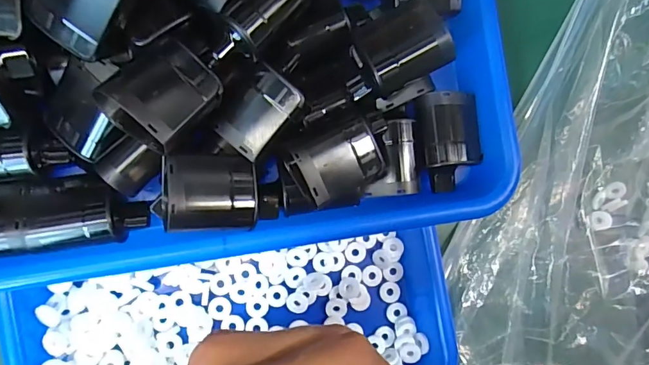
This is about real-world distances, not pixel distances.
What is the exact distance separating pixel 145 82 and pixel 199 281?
5.10 inches

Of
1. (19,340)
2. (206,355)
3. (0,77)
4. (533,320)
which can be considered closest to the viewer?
(206,355)

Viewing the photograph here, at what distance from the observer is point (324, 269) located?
27.9 centimetres

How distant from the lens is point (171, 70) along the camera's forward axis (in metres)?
0.20

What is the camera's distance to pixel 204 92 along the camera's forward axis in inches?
7.95

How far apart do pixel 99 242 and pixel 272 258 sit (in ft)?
0.31

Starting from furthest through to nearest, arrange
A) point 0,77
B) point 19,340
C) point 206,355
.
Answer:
point 19,340 → point 0,77 → point 206,355

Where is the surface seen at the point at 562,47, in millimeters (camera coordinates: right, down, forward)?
(157, -88, 294)

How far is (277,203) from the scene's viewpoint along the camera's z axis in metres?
0.23

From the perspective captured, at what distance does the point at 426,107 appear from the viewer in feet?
0.82

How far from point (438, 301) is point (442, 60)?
141 mm

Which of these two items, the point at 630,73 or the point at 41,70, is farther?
the point at 630,73

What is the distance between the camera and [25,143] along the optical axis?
218 mm

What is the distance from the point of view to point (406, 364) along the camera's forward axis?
275mm

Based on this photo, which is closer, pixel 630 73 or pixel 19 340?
pixel 19 340

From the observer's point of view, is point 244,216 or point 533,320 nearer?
point 244,216

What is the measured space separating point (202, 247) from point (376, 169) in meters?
0.10

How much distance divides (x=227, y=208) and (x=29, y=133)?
0.332 feet

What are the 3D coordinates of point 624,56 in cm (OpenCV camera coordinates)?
(20.0, -8.3, 29.5)

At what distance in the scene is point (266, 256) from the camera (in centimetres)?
27.4

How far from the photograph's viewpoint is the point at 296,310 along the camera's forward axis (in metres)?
0.27

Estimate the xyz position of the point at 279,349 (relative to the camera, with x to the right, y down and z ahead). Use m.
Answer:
(-0.015, 0.058, 0.150)

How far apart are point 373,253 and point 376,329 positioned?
0.05m
